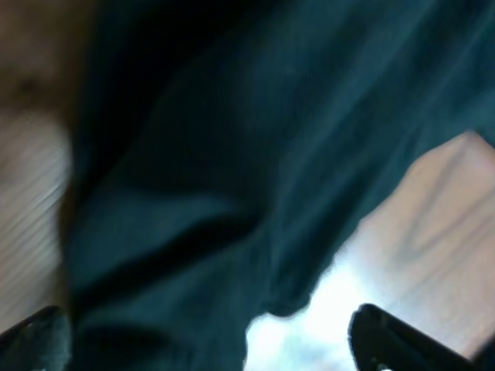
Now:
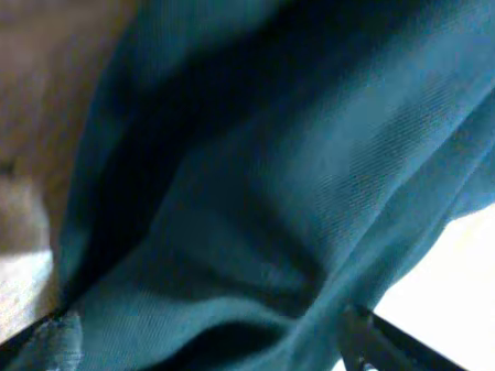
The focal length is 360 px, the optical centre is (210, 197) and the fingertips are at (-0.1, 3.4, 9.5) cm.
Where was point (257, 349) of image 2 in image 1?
[242, 236]
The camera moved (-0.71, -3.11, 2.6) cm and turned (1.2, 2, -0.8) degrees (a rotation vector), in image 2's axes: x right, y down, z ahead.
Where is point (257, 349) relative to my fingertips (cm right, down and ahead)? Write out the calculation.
Same point in image 1: (242, 236)
Lens distortion: small
Corrected for the turn = (242, 236) rotated by (-1.2, -2, 0.8) degrees = (229, 244)
Shift in y = 244 - 349 = -105 px
Pixels from centre = 244 - 197 = 47 px
Depth = (focal length · move down - pixels from centre · move ahead) / shift = (360 · (-3.11) - 47 · 2.6) / (-105) = (-1119.6 - 122.2) / (-105) = -1241.8 / (-105) = 11.8 cm
Right of the camera = (x - centre x) · depth / focal length = (257 - 210) · 11.8 / 360 = 1.5 cm
Down from the camera = (y - centre y) · depth / focal length = (349 - 197) · 11.8 / 360 = 5.0 cm
From the fingertips = (right, down, depth) - fingertips = (1.5, 5.0, 11.8) - (-0.1, 3.4, 9.5) = (1.6, 1.6, 2.3) cm
Would the fingertips close on that exact spot? no
